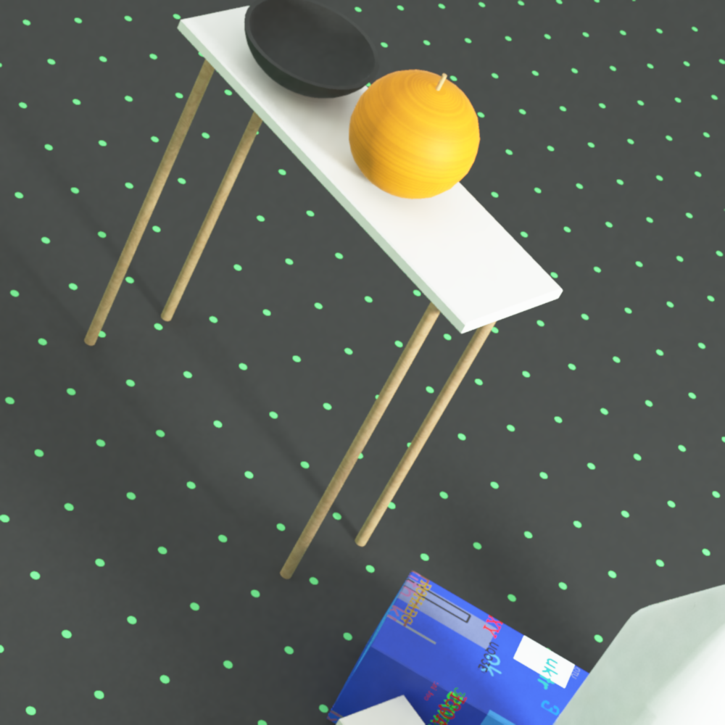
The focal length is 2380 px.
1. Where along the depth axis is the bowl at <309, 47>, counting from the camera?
1.40 metres
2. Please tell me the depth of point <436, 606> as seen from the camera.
1.38 metres
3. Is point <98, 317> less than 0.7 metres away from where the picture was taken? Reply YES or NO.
NO
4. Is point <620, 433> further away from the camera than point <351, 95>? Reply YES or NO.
YES
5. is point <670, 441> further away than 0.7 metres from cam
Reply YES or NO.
YES
